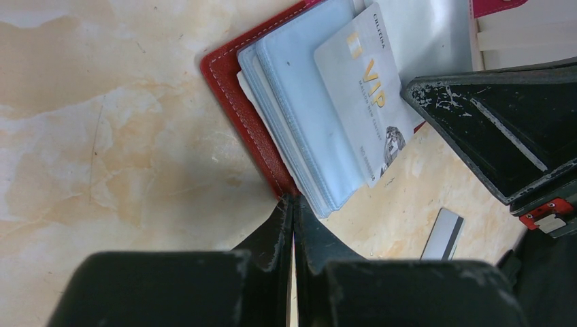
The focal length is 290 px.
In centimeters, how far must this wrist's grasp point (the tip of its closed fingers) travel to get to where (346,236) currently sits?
6.0

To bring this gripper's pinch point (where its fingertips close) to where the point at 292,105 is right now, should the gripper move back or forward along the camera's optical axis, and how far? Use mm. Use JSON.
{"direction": "back", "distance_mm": 22}

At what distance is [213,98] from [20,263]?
88 millimetres

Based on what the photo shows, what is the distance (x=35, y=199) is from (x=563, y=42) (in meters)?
0.28

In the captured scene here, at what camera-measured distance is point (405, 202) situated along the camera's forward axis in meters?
0.22

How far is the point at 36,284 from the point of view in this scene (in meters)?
0.10

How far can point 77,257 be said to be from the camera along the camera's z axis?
10.7cm

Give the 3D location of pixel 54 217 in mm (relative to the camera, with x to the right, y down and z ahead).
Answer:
(-83, 19, 101)

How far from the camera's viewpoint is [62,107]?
96 mm

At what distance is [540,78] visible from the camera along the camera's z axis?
0.13 metres

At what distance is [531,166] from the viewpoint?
0.14m

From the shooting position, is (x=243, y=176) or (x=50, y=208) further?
(x=243, y=176)

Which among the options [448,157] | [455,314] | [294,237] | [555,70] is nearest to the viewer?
[455,314]

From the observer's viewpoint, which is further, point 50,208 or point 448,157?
point 448,157

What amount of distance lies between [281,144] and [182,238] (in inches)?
2.39

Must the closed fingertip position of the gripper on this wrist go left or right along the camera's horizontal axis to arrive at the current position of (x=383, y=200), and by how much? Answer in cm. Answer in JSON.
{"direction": "right", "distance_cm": 6.3}

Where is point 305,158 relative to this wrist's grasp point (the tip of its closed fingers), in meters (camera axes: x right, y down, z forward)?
(0.006, -0.022, -0.009)

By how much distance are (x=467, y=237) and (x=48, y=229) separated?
1.079 feet

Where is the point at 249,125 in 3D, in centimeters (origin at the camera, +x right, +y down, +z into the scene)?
(-2.0, -1.7, 13.2)

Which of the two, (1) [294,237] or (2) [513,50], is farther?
(2) [513,50]

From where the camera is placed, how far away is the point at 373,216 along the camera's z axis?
0.663 ft

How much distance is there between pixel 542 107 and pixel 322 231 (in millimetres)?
118

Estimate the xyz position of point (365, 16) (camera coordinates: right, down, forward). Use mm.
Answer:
(36, -73, 144)

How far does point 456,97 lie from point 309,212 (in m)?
0.10

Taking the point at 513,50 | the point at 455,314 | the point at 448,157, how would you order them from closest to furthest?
the point at 455,314, the point at 513,50, the point at 448,157

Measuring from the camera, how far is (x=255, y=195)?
14.5 cm

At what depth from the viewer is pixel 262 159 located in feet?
0.46
